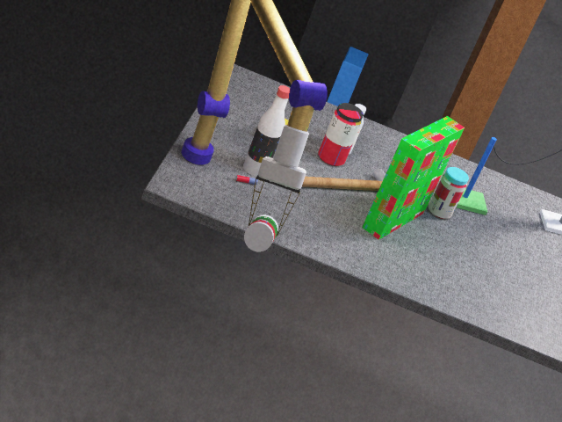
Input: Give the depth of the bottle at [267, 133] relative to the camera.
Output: 303 cm
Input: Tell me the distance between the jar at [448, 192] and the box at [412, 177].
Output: 22 cm
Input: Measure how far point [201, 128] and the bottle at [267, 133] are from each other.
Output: 15 cm
